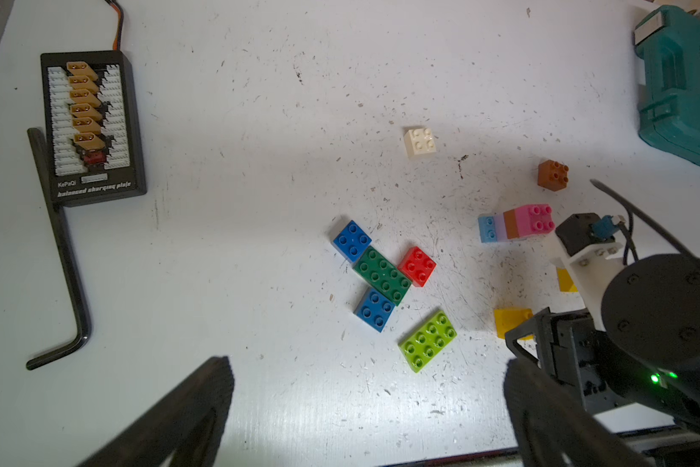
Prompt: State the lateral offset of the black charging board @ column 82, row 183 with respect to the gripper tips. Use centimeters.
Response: Maybe 26.4 centimeters to the left.

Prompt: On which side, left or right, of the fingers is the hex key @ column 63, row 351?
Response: I'm going with left.

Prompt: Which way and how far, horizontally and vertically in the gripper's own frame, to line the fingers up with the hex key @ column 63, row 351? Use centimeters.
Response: Shift 26.2 centimeters to the left and 12.1 centimeters down.

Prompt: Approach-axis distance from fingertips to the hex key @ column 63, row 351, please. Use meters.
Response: Around 0.104 meters forward.

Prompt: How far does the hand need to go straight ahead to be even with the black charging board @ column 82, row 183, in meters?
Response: I'd say 0.183 meters.

